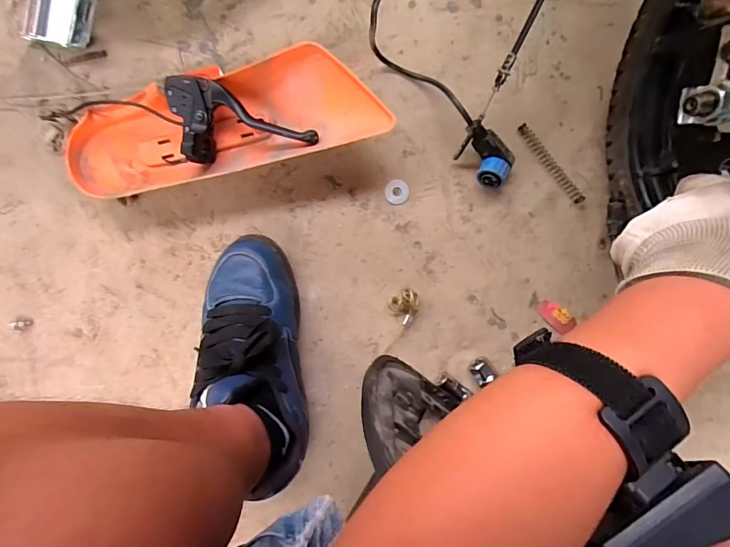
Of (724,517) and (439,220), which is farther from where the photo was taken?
(439,220)

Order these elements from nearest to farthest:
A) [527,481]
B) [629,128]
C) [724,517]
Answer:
[527,481] < [724,517] < [629,128]

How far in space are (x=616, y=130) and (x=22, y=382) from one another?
28.90 inches

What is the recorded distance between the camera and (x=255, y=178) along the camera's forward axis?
489mm

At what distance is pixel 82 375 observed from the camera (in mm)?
501

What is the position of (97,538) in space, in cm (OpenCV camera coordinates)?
(-7.7, 7.6, 11.7)

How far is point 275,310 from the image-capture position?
1.439 ft

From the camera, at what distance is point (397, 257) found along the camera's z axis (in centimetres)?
49.6

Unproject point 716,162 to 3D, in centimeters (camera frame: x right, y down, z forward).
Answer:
(24.1, -7.7, 30.9)

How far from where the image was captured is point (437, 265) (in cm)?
50.2

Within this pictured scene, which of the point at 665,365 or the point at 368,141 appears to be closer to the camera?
the point at 665,365

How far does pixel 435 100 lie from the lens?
1.585ft

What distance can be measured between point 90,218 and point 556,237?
1.818ft

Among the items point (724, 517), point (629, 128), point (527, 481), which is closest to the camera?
point (527, 481)

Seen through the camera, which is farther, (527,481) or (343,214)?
(343,214)

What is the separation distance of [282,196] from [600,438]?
395 mm

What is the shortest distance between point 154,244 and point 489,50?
0.448m

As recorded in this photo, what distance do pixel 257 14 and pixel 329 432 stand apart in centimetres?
49.8

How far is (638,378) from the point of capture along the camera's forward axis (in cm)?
19.9

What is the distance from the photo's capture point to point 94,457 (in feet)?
0.478

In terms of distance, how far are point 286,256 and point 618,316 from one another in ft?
1.145

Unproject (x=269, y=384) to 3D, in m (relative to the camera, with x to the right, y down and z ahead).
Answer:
(-0.092, 0.106, 0.402)

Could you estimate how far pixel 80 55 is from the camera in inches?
18.54
